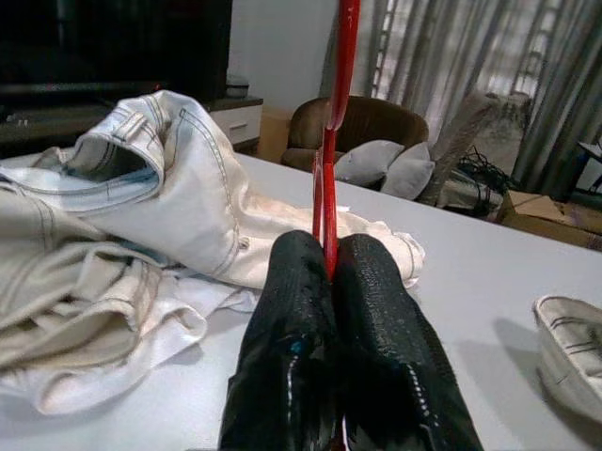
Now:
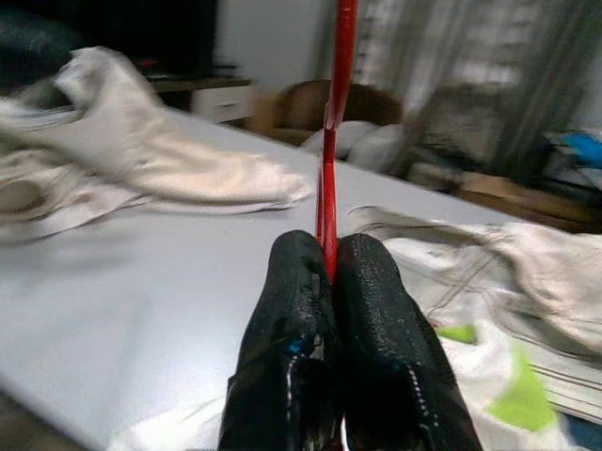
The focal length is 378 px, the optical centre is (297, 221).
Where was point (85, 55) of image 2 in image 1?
[154, 101]
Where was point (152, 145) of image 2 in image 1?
[248, 218]
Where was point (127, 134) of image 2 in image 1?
[223, 210]
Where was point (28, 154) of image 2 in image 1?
[86, 248]
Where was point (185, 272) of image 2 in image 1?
hidden
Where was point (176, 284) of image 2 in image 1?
out of view
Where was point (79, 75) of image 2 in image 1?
[151, 129]
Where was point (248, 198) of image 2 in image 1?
hidden
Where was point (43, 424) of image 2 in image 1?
out of view
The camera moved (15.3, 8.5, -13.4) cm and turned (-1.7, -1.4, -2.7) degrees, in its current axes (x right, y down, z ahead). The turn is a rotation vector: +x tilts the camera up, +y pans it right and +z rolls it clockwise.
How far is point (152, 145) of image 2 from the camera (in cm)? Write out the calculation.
Same point in image 1: (248, 218)
Lens distortion: small
Without the rotation = (248, 218) rotated by (1.7, 1.4, 2.7) degrees = (258, 205)
Parallax in x = 258 - 152 = 106 px
Pixels from centre = 258 - 297 = -39 px
Depth = (focal length · move right - pixels from centre · move ahead) / parallax = (378 · 15.3 - (-39) · (-13.4)) / 106 = (5783.4 - 522.6) / 106 = 5260.8 / 106 = 49.6 cm
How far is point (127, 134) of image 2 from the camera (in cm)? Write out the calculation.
Same point in image 1: (223, 210)
Lens distortion: small
Without the rotation = (223, 210) rotated by (1.7, 1.4, 2.7) degrees = (233, 196)
Parallax in x = 233 - 127 = 106 px
Pixels from centre = 233 - 297 = -64 px
Depth = (focal length · move right - pixels from centre · move ahead) / parallax = (378 · 15.3 - (-64) · (-13.4)) / 106 = (5783.4 - 857.6) / 106 = 4925.8 / 106 = 46.5 cm
